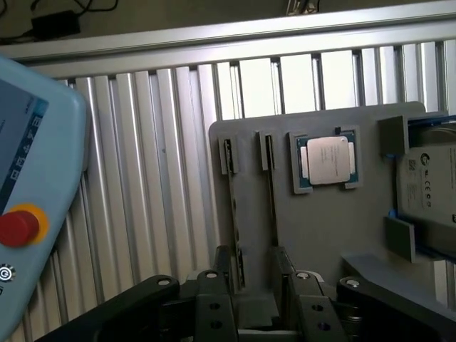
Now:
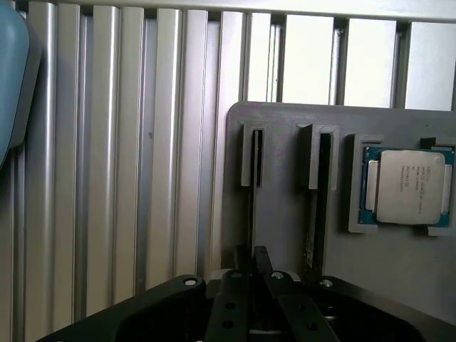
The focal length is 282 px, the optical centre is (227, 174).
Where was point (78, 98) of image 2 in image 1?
[114, 133]
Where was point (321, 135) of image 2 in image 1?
[266, 136]
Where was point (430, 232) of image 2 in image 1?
[347, 186]
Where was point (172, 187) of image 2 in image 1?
[182, 181]
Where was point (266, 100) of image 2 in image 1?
[234, 116]
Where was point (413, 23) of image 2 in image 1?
[322, 53]
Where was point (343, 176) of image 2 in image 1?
[288, 159]
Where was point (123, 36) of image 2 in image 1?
[137, 90]
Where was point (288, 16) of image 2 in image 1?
[240, 61]
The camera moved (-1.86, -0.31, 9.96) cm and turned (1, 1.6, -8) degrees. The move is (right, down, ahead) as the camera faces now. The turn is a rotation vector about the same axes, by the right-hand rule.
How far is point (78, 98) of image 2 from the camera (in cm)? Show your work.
In image 1: (114, 133)
Lens distortion: small
With the camera's turn undone = (114, 133) rotated by (-1, -1.6, 8) degrees = (112, 122)
Shift in x = 112 - 78 = 34 px
Pixels from centre = 112 - 227 = -115 px
Depth = (focal length * move right - pixels from centre * move ahead) / shift = (282 * (-1.86) - (-115) * 9.96) / 34 = (-524.52 - (-1145.4)) / 34 = 620.88 / 34 = 18.3 cm
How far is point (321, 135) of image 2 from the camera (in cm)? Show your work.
In image 1: (266, 136)
Lens distortion: small
With the camera's turn undone = (266, 136) rotated by (-1, -1.6, 8) degrees = (262, 146)
Shift in x = 262 - 321 = -59 px
Pixels from centre = 262 - 227 = 35 px
Depth = (focal length * move right - pixels from centre * move ahead) / shift = (282 * (-1.86) - 35 * 9.96) / (-59) = (-524.52 - 348.6) / (-59) = -873.12 / (-59) = 14.8 cm
